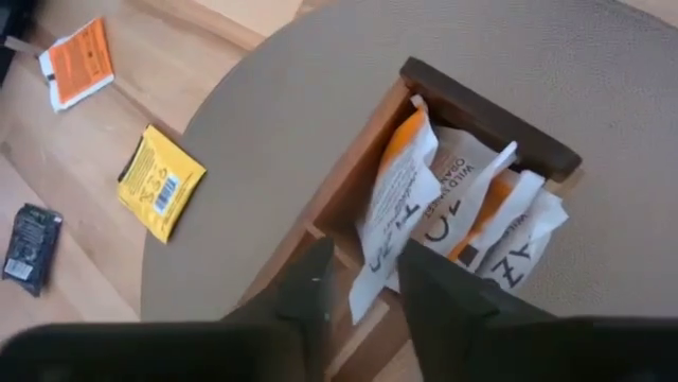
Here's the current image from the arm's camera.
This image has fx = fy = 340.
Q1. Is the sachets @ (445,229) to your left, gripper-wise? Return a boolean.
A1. false

